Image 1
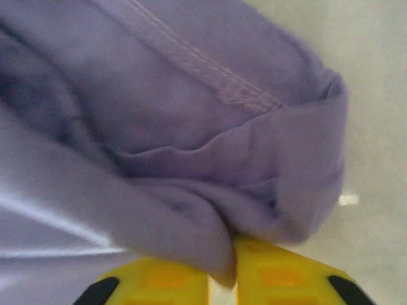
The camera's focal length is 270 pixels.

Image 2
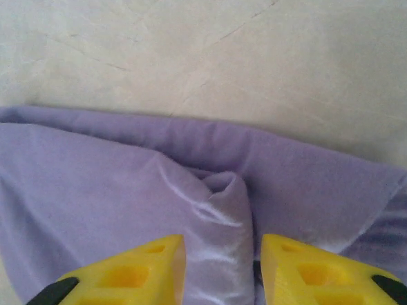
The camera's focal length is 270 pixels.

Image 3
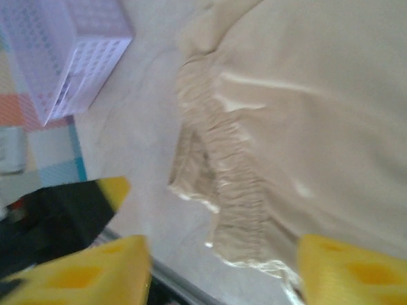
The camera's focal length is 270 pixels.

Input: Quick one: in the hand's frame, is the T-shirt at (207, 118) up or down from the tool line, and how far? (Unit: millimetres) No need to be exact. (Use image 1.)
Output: 44 up
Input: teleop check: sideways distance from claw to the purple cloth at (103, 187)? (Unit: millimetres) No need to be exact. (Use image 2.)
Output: 61 to the left
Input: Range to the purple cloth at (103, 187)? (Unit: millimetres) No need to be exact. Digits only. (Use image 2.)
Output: 140
